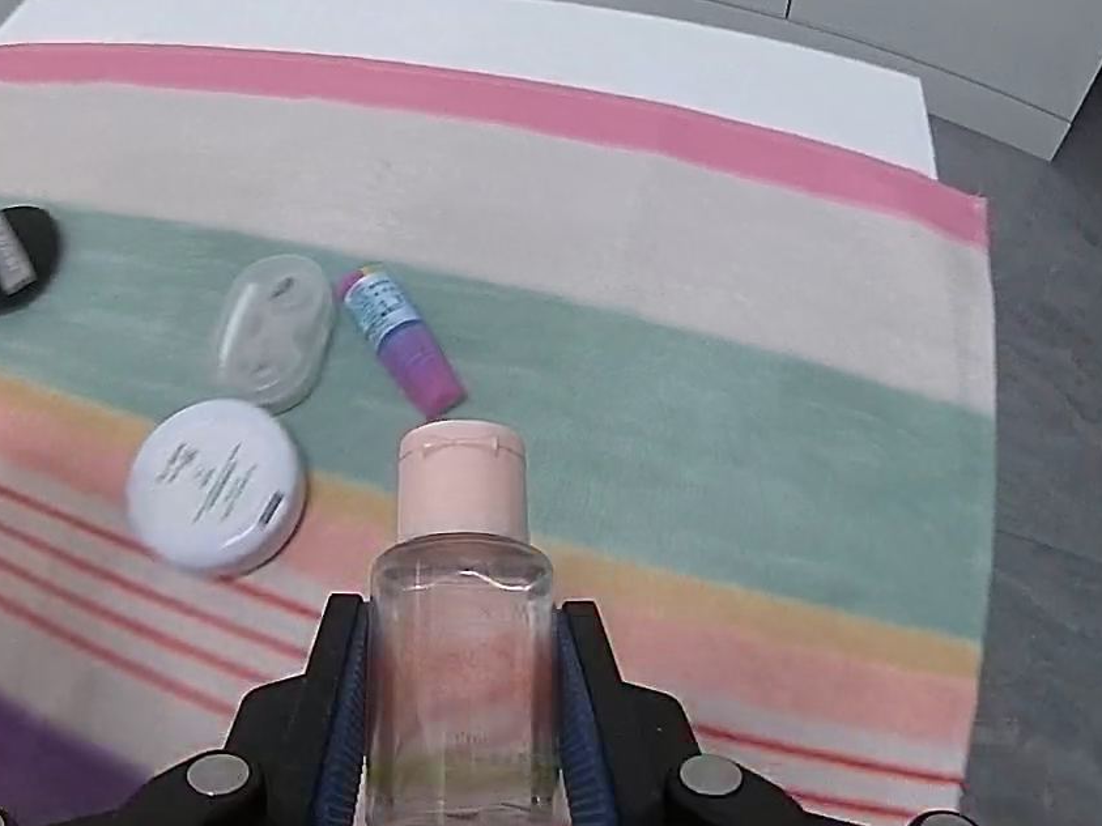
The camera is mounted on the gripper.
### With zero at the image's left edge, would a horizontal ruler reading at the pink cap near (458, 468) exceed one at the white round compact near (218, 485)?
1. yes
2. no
1. yes

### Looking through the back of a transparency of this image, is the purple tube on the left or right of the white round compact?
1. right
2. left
2. left

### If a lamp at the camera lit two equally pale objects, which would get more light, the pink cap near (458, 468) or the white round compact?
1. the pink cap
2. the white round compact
1. the pink cap

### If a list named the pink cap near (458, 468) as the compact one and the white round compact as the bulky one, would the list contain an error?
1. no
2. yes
1. no

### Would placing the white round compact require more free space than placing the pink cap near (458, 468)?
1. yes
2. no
1. yes

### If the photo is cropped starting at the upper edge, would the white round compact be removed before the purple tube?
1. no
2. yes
1. no

